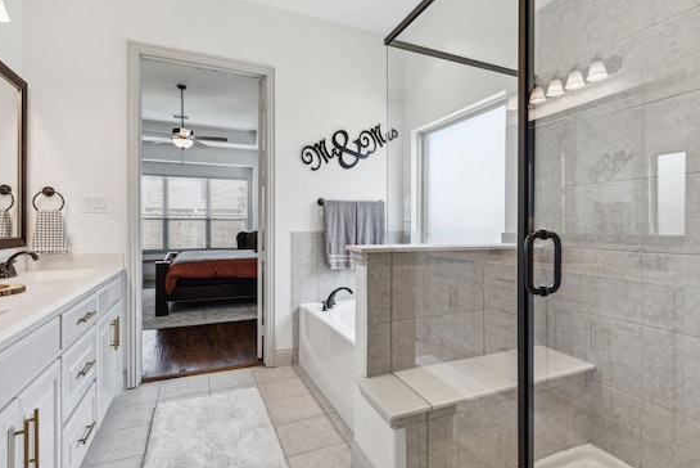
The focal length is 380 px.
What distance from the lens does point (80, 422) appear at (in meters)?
1.66

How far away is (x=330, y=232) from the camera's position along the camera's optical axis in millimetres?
3130

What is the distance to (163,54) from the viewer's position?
2.72 metres

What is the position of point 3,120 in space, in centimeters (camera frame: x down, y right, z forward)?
(-63, -191, 219)

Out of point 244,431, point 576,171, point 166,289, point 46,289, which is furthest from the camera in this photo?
point 166,289

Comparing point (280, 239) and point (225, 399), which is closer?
point (225, 399)

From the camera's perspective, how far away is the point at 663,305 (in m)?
1.25

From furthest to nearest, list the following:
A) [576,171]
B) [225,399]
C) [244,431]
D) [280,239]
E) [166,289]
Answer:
[166,289] > [280,239] > [225,399] > [244,431] > [576,171]

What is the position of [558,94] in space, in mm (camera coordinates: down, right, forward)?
(-528, 790, 1370)

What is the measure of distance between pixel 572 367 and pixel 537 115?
1.00 metres

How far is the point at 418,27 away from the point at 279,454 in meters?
2.28

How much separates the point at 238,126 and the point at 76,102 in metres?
4.21

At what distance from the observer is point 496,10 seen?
148 centimetres

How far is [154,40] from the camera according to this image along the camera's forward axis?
2.70m

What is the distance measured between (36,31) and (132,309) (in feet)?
6.11

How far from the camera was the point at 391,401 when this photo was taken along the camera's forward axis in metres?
1.45

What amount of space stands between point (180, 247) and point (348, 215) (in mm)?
5205

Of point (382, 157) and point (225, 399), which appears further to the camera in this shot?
point (382, 157)

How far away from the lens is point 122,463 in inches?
72.6

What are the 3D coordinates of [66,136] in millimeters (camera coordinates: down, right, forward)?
(-628, -1825, 2530)

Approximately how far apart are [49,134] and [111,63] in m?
0.61

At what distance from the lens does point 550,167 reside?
1321 mm

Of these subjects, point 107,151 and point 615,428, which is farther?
point 107,151
